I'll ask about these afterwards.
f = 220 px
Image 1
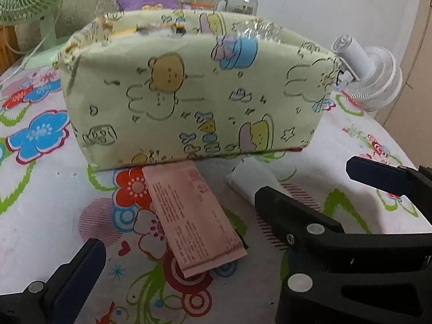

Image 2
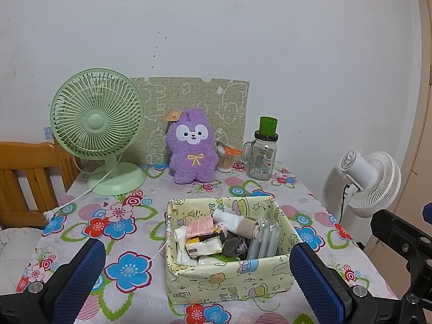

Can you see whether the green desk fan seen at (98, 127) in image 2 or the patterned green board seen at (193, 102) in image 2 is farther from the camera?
patterned green board
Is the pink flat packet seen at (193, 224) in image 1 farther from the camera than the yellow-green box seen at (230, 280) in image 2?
No
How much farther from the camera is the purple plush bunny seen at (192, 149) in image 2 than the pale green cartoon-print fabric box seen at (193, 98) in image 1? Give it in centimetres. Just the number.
48.0
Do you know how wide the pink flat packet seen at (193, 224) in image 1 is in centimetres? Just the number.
4.0
